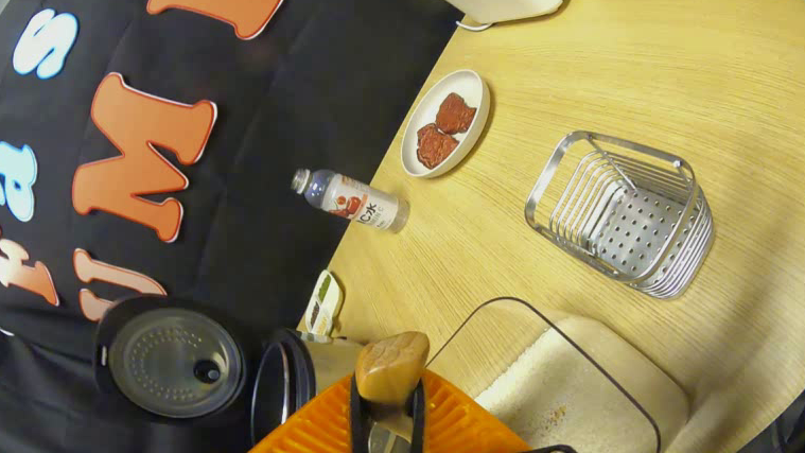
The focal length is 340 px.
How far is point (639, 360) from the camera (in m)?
0.171
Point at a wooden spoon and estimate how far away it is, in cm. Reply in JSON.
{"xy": [389, 364], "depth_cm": 10.1}
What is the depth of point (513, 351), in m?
0.282
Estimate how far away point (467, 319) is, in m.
0.364
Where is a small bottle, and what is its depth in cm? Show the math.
Location: (351, 202)
Edge pixels: (295, 177), (405, 221)
Apparent size = √((405 - 295)² + (221 - 177)²) = 118 px
Real size ≈ 19.0 cm
Distance from the camera = focal length × real size / apparent size = 340 × 19.0 / 118 = 54.7 cm
